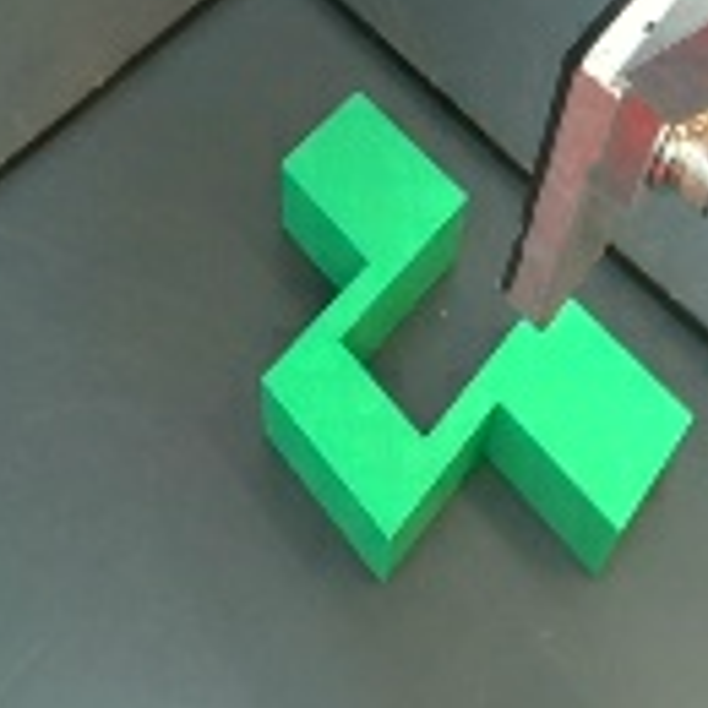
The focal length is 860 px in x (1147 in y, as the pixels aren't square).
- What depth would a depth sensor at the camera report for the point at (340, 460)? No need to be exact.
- 29 cm
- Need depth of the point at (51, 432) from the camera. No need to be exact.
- 32 cm
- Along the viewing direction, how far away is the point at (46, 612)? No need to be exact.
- 29 cm
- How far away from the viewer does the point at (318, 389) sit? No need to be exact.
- 30 cm
